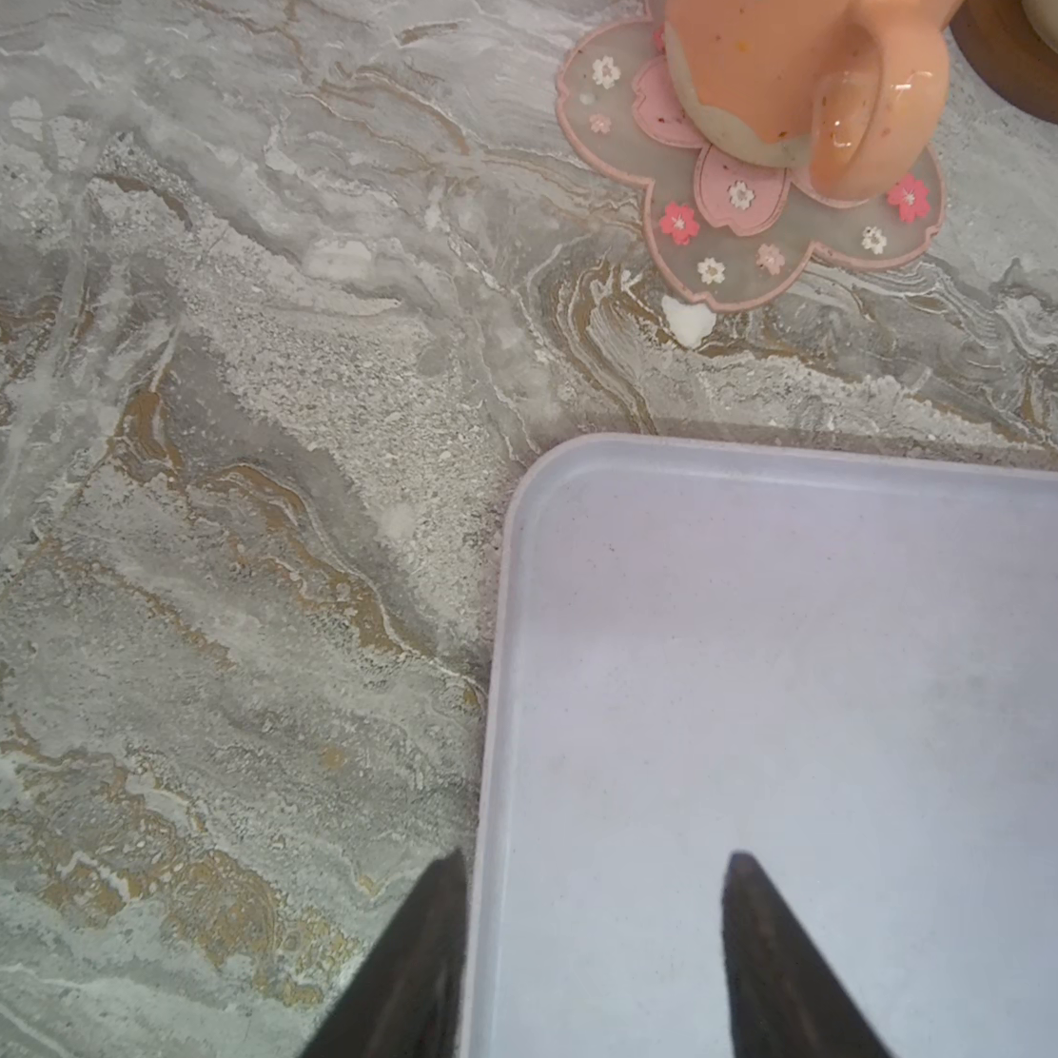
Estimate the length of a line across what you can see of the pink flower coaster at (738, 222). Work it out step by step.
Physical size ≈ 14.2 cm
Opposite edges: (557, 106), (895, 266)
Apparent size = √((895 - 557)² + (266 - 106)²) = 374 px
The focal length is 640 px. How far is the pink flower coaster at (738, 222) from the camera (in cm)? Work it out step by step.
Distance from the camera = focal length · physical size / apparent size = 640 · 14.2 / 374 = 24.3 cm
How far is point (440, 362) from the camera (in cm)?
23.1
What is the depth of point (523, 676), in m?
0.21
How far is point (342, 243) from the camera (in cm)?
23.4
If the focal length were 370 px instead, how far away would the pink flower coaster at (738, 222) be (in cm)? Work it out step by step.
Distance from the camera = focal length · physical size / apparent size = 370 · 14.2 / 374 = 14.0 cm
